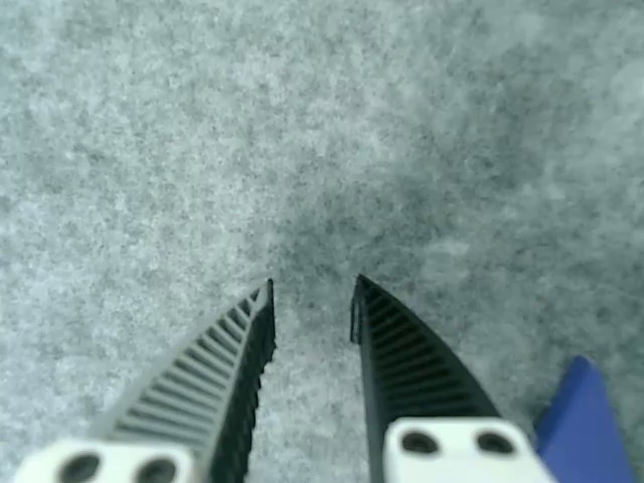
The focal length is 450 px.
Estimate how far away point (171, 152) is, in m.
0.126
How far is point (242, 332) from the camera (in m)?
0.105
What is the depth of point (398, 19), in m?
0.114
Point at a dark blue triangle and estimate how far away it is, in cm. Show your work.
Location: (584, 424)
Edge pixels: (537, 441), (614, 417)
Span in pixels = sqrt((614 - 537)**2 + (441 - 417)**2) = 81 px
Physical span ~ 2.0 cm
Distance = focal length * physical span / span in pixels = 450 * 2.0 / 81 = 11.1 cm
